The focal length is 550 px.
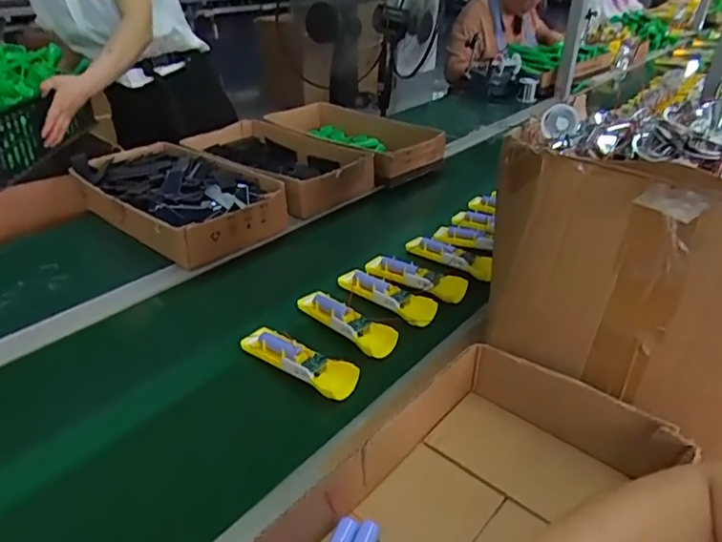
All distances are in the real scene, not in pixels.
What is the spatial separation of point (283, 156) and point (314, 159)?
76 millimetres

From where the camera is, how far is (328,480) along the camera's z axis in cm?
46.6

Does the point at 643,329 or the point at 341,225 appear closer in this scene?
the point at 643,329

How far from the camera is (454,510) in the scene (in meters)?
0.53

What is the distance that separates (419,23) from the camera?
1786mm

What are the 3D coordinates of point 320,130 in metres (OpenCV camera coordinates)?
(-0.099, -0.344, 1.348)

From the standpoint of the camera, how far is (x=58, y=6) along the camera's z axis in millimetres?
1249

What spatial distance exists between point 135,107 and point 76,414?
92.4cm

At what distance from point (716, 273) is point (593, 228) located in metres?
0.14

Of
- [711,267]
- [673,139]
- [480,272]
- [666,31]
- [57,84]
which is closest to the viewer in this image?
[711,267]

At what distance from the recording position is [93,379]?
722mm

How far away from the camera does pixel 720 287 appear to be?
0.45 metres

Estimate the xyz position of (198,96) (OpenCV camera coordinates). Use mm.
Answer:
(-412, -441, 1394)

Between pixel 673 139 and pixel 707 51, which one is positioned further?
pixel 707 51

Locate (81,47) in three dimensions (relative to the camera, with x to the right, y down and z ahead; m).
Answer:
(-0.644, -0.516, 1.270)

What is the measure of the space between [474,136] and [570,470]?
99.5cm

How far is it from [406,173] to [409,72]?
1.07 meters

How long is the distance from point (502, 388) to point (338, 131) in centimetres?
88.4

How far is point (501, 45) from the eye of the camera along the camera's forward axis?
1637mm

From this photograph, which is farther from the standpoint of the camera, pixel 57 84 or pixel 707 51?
pixel 707 51

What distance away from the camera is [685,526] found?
32.8 cm

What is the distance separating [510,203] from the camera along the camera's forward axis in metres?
0.61

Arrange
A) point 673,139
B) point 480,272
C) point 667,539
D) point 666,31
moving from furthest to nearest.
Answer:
point 666,31 → point 480,272 → point 673,139 → point 667,539
